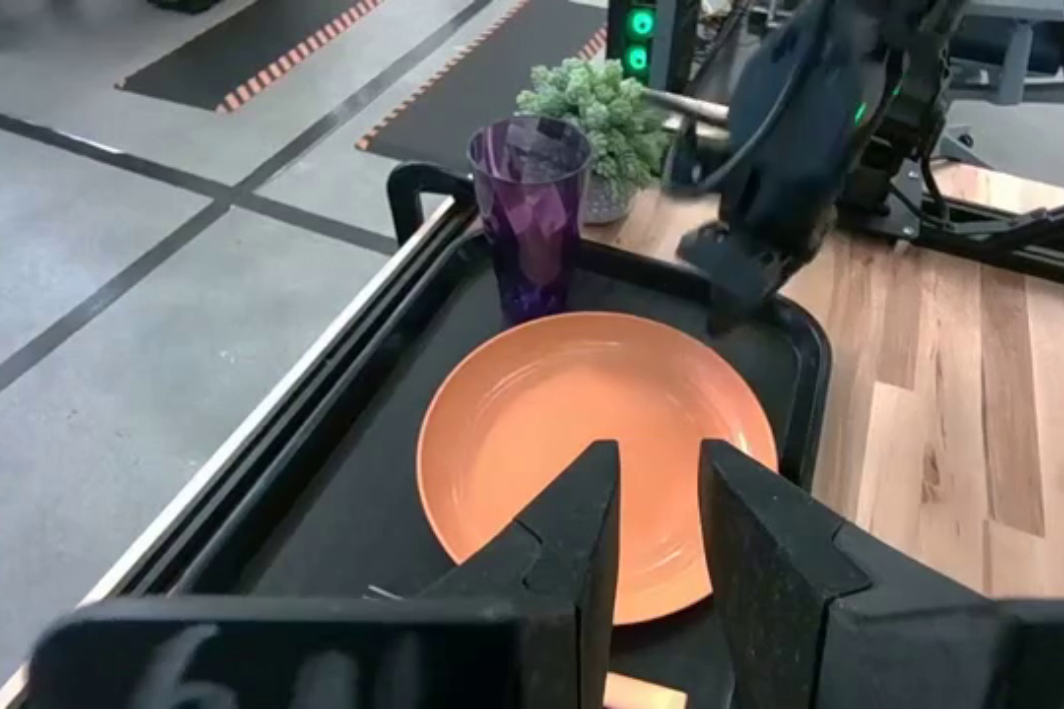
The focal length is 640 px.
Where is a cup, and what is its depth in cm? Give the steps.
Pixel: (531, 154)
Endpoints: (522, 117), (561, 310)
Size in the image = √((561 − 522)² + (310 − 117)²) = 197 px
Real size ≈ 15.9 cm
Depth = focal length × real size / size in the image = 640 × 15.9 / 197 = 51.7 cm
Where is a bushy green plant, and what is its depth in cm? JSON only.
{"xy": [584, 91], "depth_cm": 56.5}
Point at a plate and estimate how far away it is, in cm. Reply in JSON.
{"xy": [584, 377], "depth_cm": 52.3}
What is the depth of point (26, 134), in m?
2.135
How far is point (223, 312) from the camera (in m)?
1.659
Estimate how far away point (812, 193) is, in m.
0.340
